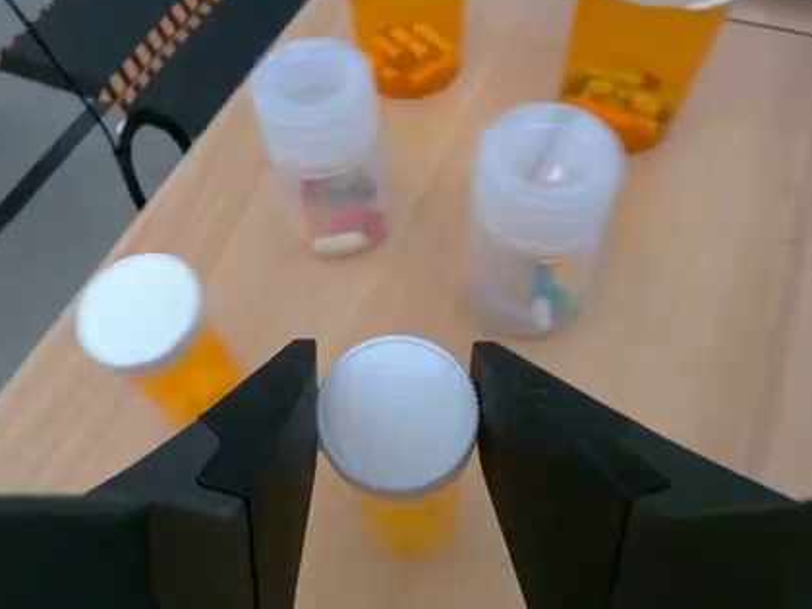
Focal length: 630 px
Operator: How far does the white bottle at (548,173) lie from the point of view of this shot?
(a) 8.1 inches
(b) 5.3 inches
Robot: b
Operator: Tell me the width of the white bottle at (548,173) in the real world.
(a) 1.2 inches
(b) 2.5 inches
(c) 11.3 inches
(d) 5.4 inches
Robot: a
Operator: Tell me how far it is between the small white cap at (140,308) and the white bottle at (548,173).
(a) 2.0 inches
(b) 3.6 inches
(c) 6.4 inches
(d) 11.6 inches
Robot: b
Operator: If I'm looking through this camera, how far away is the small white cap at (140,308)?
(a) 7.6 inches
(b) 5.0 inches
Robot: b
